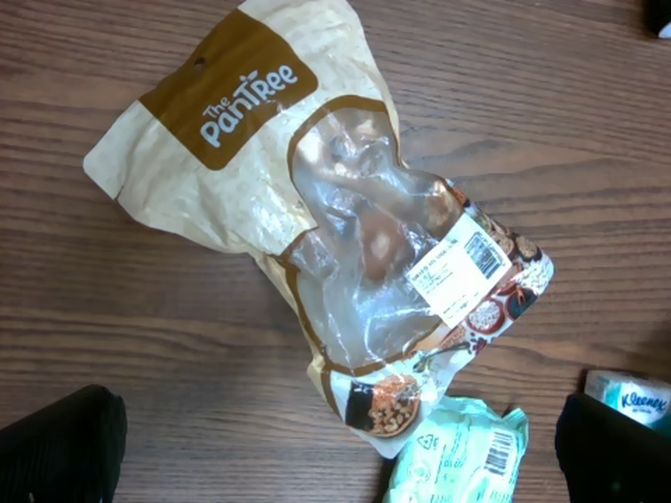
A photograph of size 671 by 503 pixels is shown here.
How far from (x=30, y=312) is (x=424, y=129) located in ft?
0.770

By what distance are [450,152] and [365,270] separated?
93mm

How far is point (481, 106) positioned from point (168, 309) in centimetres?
21.3

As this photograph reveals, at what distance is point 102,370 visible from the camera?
24.2cm

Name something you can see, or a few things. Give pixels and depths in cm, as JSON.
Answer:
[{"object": "snack bag", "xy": [264, 154], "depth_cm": 20.2}, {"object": "label", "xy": [459, 266], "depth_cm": 23.2}]

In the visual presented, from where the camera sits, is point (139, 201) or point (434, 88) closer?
point (139, 201)

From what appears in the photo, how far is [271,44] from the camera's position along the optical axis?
0.212 metres

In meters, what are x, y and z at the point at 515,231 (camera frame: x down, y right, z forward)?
(-0.012, 0.110, 0.277)

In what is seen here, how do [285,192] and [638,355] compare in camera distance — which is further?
[638,355]

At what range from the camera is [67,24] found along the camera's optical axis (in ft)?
0.745

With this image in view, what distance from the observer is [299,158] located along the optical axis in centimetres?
21.5

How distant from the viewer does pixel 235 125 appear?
20.0 cm

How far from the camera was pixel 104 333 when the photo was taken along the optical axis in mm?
240

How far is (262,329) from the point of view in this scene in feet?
0.836

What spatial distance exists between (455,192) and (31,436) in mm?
214

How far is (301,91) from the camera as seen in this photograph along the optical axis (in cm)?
20.8

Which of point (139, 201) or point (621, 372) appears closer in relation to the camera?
point (139, 201)

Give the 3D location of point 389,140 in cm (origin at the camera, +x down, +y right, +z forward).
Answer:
(-5.8, 2.8, 23.7)
